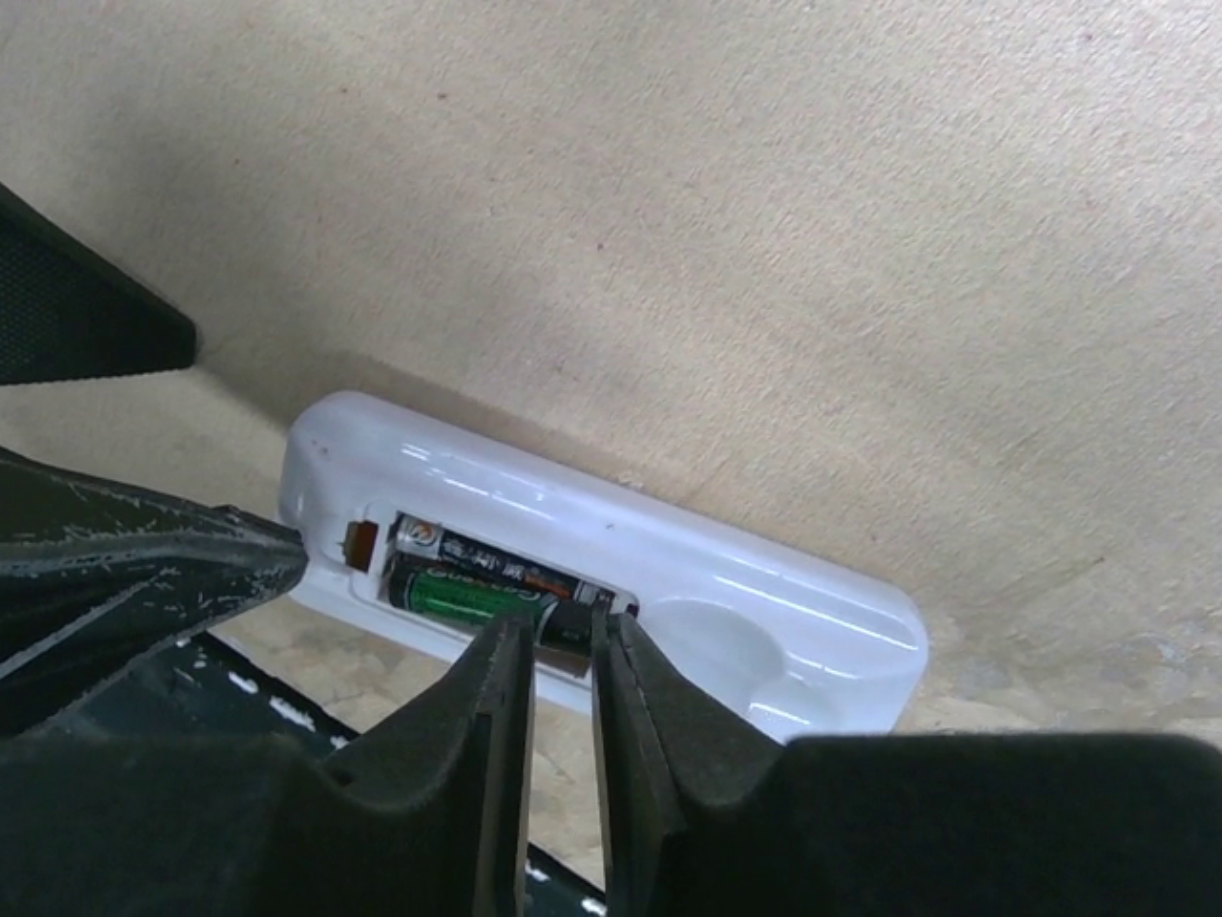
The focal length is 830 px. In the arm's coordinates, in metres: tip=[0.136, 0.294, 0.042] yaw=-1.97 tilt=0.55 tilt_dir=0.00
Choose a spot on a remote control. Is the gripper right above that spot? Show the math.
Remote control: at (743, 602)
Going straight down, the gripper lands at: (578, 589)
Offset right in the picture ≈ 0.032 m
Offset up in the picture ≈ -0.001 m
Picture right, in the arm's axes = (cos(yaw), sin(yaw)) = (cos(-1.97), sin(-1.97)) = (-0.389, -0.921)
Picture up, in the arm's axes = (-sin(yaw), cos(yaw)) = (0.921, -0.389)
Move = offset right * picture right + offset up * picture up = 0.032 * (-0.389, -0.921) + (-0.001) * (0.921, -0.389) = (-0.013, -0.029) m
Target = tip + move = (0.136, 0.294) + (-0.013, -0.029) = (0.123, 0.265) m
Distance to move = sqrt((-0.013)^2 + (-0.029)^2) = 0.032 m
Lined up (within 0.02 m)? 0.032 >= 0.02, so no
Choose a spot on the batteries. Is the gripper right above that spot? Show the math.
Batteries: at (485, 574)
Going straight down, the gripper lands at: (578, 589)
Offset right in the picture ≈ -0.018 m
Offset up in the picture ≈ 0.001 m
Picture right, in the arm's axes = (cos(yaw), sin(yaw)) = (cos(-1.97), sin(-1.97)) = (-0.389, -0.921)
Picture up, in the arm's axes = (-sin(yaw), cos(yaw)) = (0.921, -0.389)
Move = offset right * picture right + offset up * picture up = -0.018 * (-0.389, -0.921) + 0.001 * (0.921, -0.389) = (0.008, 0.016) m
Target = tip + move = (0.136, 0.294) + (0.008, 0.016) = (0.144, 0.310) m
Distance to move = sqrt(0.008^2 + 0.016^2) = 0.018 m
Lined up (within 0.02 m)? 0.018 < 0.02, so yes
